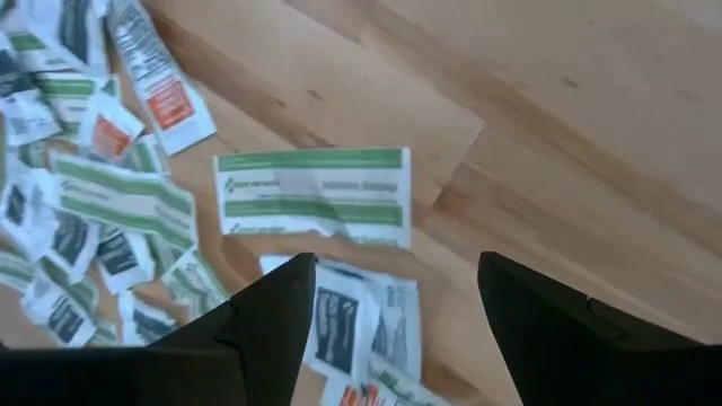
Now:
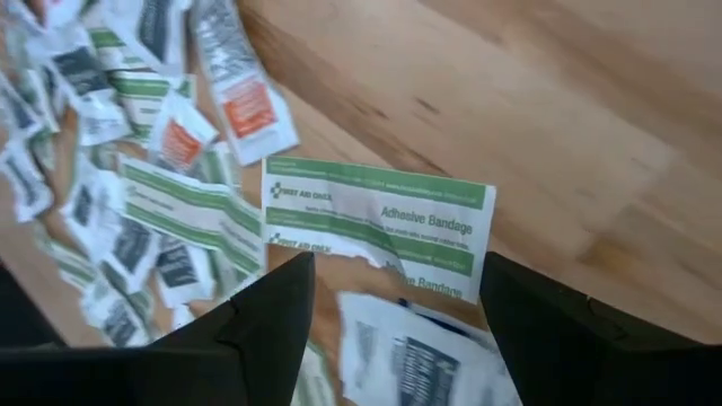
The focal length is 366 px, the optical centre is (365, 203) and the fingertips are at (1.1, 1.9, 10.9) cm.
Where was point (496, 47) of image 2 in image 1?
[358, 46]
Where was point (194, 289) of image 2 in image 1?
[136, 273]
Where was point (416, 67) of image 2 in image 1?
[303, 65]
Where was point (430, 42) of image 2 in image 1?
[311, 45]
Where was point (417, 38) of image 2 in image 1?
[301, 43]
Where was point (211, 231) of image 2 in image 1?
[146, 216]
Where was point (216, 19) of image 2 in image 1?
[132, 25]
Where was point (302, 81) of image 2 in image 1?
[215, 78]
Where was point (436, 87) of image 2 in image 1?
[321, 79]
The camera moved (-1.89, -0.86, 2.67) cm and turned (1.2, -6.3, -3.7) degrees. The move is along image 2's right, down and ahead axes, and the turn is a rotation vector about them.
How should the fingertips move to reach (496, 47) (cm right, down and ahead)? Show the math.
Match in image 1: (358, 46)
Lens distortion: small
Corrected for the turn = (358, 46) rotated by (-1.2, 6.3, 3.7) degrees = (408, 55)
Parallax in x = 408 - 496 = -88 px
Pixels from centre = 408 - 365 = 43 px
Depth = (focal length * move right - pixels from centre * move ahead) / parallax = (366 * (-1.89) - 43 * 2.67) / (-88) = (-691.74 - 114.81) / (-88) = -806.55 / (-88) = 9.2 cm
Right of the camera = (x - centre x) * depth / focal length = (496 - 365) * 9.2 / 366 = 3.3 cm
Down from the camera = (y - centre y) * depth / focal length = (47 - 203) * 9.2 / 366 = -3.9 cm
Offset = (right, down, depth) - fingertips = (3.3, -3.9, 9.2) - (1.1, 1.9, 10.9) = (2.2, -5.8, -1.7) cm
Is that point where the fingertips would close? no
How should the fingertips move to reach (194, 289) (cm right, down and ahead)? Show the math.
Match in image 1: (136, 273)
Lens distortion: small
Corrected for the turn = (136, 273) rotated by (-1.2, 6.3, 3.7) degrees = (184, 264)
Parallax in y = 264 - 289 = -25 px
Pixels from centre = 264 - 203 = 61 px
Depth = (focal length * move down - pixels from centre * move ahead) / parallax = (366 * (-0.86) - 61 * 2.67) / (-25) = (-314.76 - 162.87) / (-25) = -477.63 / (-25) = 19.1 cm
Right of the camera = (x - centre x) * depth / focal length = (194 - 365) * 19.1 / 366 = -8.9 cm
Down from the camera = (y - centre y) * depth / focal length = (289 - 203) * 19.1 / 366 = 4.5 cm
Offset = (right, down, depth) - fingertips = (-8.9, 4.5, 19.1) - (1.1, 1.9, 10.9) = (-10.0, 2.6, 8.2) cm
Is that point where the fingertips would close? no
